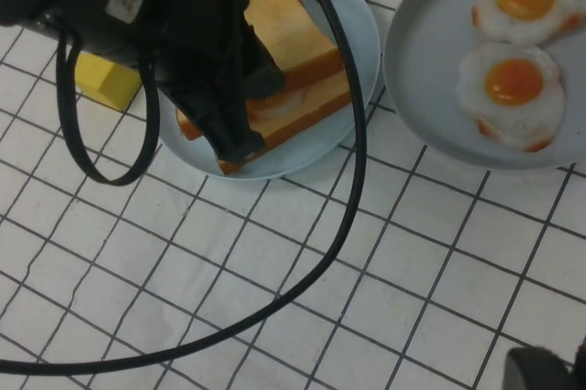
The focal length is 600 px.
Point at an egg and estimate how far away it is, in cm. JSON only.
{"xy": [511, 94], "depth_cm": 41.9}
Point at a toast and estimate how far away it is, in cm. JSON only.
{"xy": [314, 94], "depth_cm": 44.3}
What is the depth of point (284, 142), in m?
0.457
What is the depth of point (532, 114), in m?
0.415
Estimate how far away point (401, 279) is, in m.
0.408
